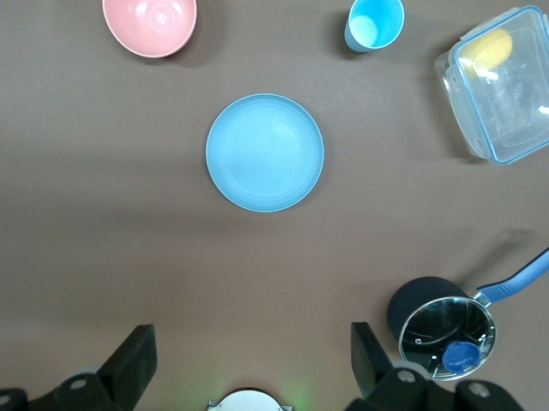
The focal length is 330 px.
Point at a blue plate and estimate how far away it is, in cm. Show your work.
Location: (263, 145)
Endpoints: (206, 153), (323, 153)
Span in the image = 323 − 206 = 117 px
True span ≈ 20.2 cm
Depth = focal length × true span / span in the image = 330 × 20.2 / 117 = 57.0 cm
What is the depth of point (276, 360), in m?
0.680
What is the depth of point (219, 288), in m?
0.641
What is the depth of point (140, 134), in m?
0.570
